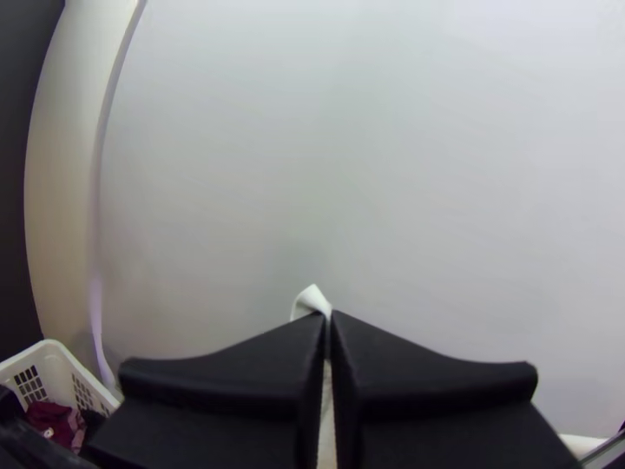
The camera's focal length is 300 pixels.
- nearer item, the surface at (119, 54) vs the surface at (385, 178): The surface at (385, 178)
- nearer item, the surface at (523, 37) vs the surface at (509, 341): The surface at (523, 37)
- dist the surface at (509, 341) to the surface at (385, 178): 35.0cm
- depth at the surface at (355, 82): 39.1cm
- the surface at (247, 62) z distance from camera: 42.8cm
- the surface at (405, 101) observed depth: 37.8cm
